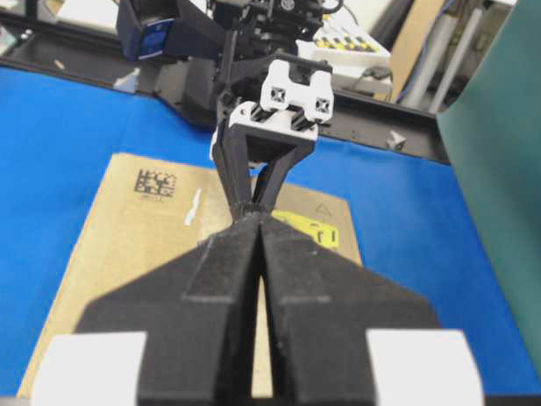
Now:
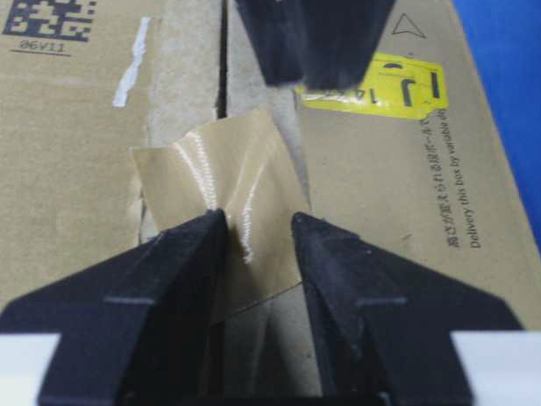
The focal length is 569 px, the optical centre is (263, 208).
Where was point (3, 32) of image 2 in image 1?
[133, 190]
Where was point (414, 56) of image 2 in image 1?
[325, 222]
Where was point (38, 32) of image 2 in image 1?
[150, 191]
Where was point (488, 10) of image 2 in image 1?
[384, 220]
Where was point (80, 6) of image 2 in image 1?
[168, 182]
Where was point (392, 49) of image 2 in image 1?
[315, 217]
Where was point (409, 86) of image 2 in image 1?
[321, 235]
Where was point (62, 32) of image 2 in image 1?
[161, 192]
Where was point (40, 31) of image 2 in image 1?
[151, 191]
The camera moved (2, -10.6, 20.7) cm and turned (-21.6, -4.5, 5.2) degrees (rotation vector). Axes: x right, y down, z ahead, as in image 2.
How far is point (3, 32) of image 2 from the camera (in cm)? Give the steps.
In image 1: (133, 190)
Lens distortion: small
Without the rotation = (133, 190) rotated by (21.6, 4.5, -5.2) degrees = (159, -25)
Parallax in x = 159 − 3 = 156 px
Pixels from centre = 159 − 263 = -104 px
Depth = (focal length × move right − pixels from centre × move ahead) / parallax = (569 × 2 − (-104) × 20.7) / 156 = (1138 − (-2152.8)) / 156 = 3290.8 / 156 = 21.1 cm
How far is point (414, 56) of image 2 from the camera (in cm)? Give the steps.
In image 1: (325, 222)
Lens distortion: small
Without the rotation = (325, 222) rotated by (21.6, 4.5, -5.2) degrees = (368, -11)
Parallax in y = -11 − 56 = -67 px
Pixels from centre = -11 − 208 = -219 px
Depth = (focal length × move down − pixels from centre × move ahead) / parallax = (569 × (-10.6) − (-219) × 20.7) / (-67) = (-6031.4 − (-4533.3)) / (-67) = -1498.1 / (-67) = 22.4 cm
